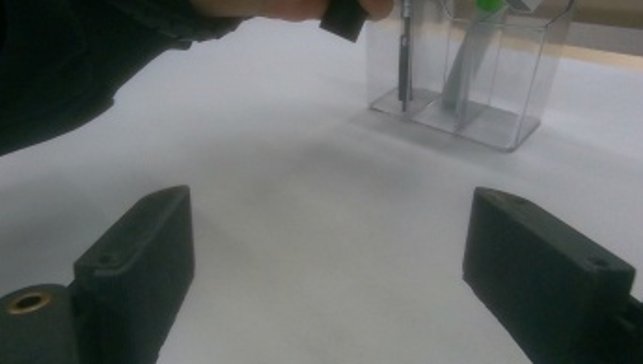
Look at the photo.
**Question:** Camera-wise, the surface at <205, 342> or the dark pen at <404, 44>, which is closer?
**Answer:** the surface at <205, 342>

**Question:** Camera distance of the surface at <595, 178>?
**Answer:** ~267 millimeters

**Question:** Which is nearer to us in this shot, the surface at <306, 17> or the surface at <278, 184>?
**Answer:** the surface at <306, 17>

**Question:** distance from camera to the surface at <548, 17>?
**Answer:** ~278 millimeters

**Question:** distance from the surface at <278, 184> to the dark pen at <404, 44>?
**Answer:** ~138 millimeters

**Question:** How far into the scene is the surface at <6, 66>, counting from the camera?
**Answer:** ~180 millimeters

